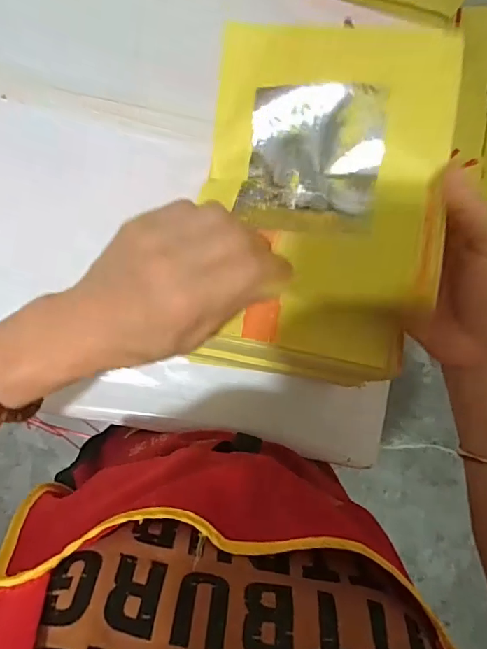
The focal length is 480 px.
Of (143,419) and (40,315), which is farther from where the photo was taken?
(143,419)

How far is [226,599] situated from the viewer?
0.653ft

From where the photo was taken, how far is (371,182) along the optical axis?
11.79 inches

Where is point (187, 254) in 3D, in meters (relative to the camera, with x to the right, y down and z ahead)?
(-0.026, -0.033, 0.228)

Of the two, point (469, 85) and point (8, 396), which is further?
point (469, 85)

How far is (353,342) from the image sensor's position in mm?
318

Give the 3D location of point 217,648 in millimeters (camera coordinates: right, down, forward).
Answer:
(-10, 122, 182)

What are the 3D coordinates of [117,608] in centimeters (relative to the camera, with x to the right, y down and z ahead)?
(-4.9, 11.0, 18.8)

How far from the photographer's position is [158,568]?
20.6 centimetres

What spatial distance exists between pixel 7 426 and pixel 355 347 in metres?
1.26

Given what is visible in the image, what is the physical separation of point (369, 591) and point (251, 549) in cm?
5.5

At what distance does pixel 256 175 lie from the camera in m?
0.33

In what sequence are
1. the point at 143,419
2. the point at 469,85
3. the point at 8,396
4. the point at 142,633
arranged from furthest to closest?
the point at 469,85, the point at 143,419, the point at 8,396, the point at 142,633

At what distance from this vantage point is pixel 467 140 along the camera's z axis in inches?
42.17

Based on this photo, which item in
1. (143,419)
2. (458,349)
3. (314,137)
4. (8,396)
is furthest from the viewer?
(143,419)

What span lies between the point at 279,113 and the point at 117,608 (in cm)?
29.6

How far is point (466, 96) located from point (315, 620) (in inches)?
45.56

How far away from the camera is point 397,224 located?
28.6 centimetres

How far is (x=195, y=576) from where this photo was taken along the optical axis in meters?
0.21

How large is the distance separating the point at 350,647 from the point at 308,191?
246 mm

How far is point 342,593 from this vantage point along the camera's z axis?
0.21 m

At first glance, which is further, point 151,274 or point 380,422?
point 380,422

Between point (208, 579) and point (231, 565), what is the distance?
1.4cm
